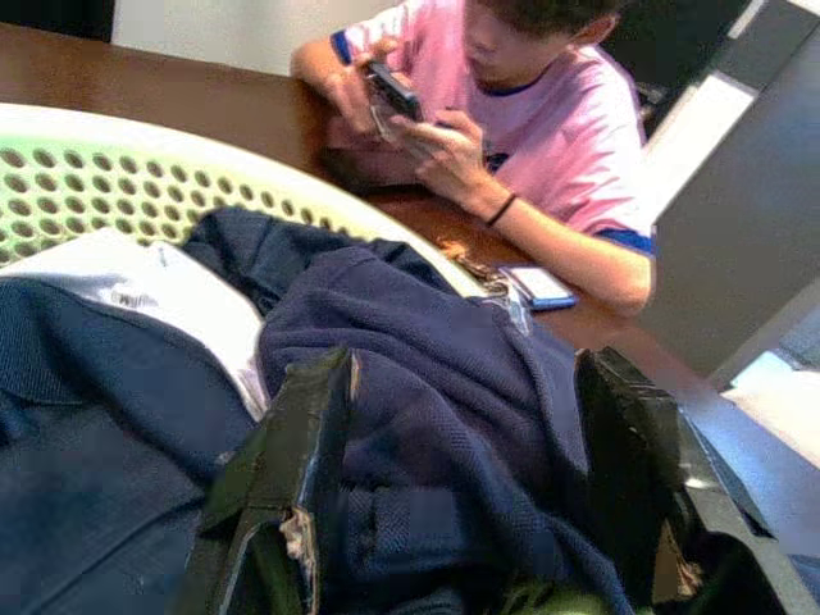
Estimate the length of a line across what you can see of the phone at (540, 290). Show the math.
Physical size ≈ 6.7 cm
Edges: (511, 267), (562, 308)
Size in pixels = √((562 − 511)² + (308 − 267)²) = 65 px
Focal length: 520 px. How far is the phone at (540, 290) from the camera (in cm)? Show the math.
Distance from the camera = focal length × physical size / size in pixels = 520 × 6.7 / 65 = 53.6 cm
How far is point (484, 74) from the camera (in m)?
0.62
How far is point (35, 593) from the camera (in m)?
0.12
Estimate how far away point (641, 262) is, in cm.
60.9
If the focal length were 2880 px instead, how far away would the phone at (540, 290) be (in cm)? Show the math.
Distance from the camera = focal length × physical size / size in pixels = 2880 × 6.7 / 65 = 296.9 cm
